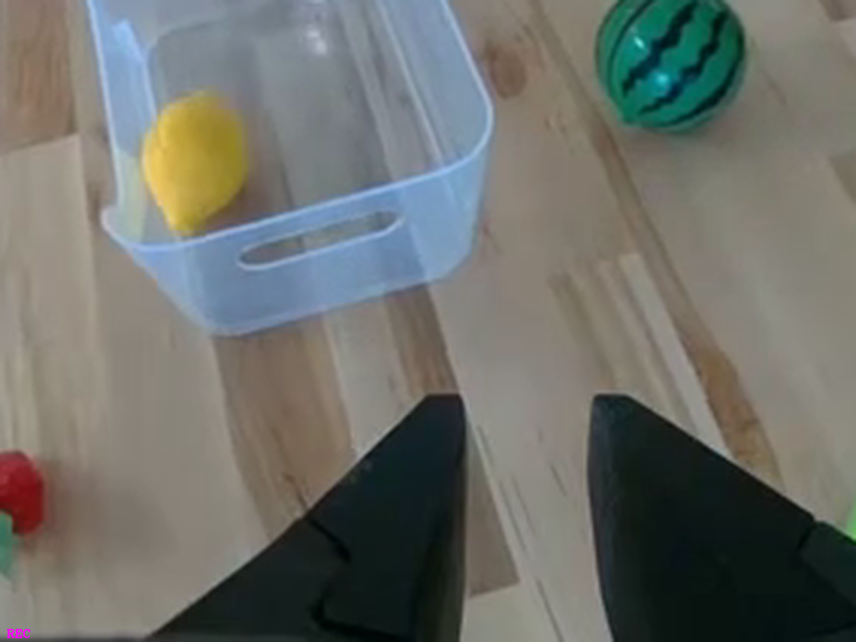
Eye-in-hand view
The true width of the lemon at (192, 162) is 4.6cm.
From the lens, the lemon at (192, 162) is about 39.3cm away.
